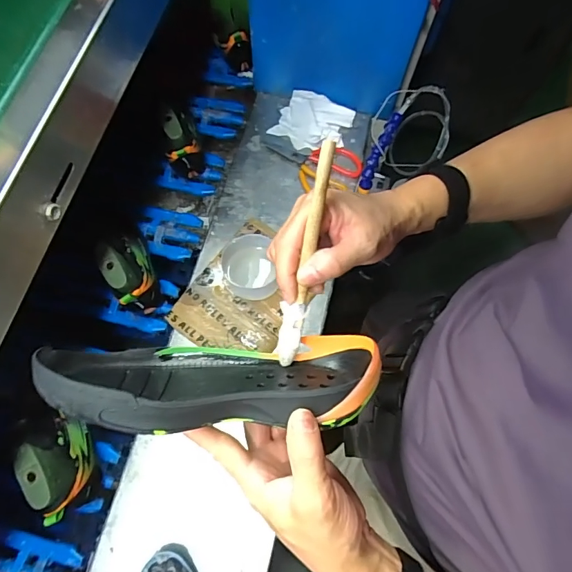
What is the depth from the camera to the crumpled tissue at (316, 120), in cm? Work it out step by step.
Edge pixels: (279, 111), (343, 143)
True size across the line of sight ≈ 13.9 cm
Apparent size = √((343 - 279)² + (143 - 111)²) = 72 px
Focal length ≈ 420 px
Distance from the camera = focal length × true size / apparent size = 420 × 13.9 / 72 = 81.1 cm
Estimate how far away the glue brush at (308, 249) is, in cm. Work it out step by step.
Edge pixels: (324, 141), (282, 366)
True size across the line of sight ≈ 17.7 cm
Apparent size = √((324 - 282)² + (366 - 141)²) = 229 px
Distance from the camera = focal length × true size / apparent size = 420 × 17.7 / 229 = 32.5 cm
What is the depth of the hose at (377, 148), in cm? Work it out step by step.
Edge pixels: (396, 112), (360, 192)
True size across the line of sight ≈ 15.3 cm
Apparent size = √((396 - 360)² + (192 - 112)²) = 88 px
Distance from the camera = focal length × true size / apparent size = 420 × 15.3 / 88 = 73.0 cm
